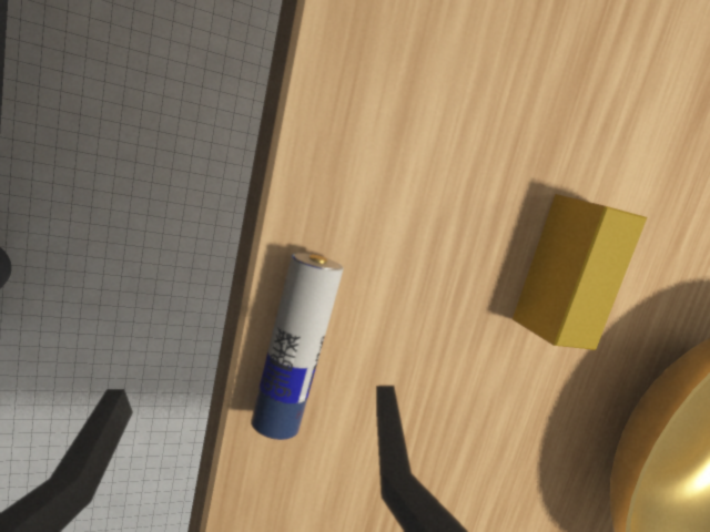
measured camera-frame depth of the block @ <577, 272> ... 19.2 cm.
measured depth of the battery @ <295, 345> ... 16.7 cm.
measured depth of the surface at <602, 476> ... 28.1 cm.
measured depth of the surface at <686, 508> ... 30.2 cm.
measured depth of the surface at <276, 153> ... 16.3 cm.
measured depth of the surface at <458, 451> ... 23.5 cm.
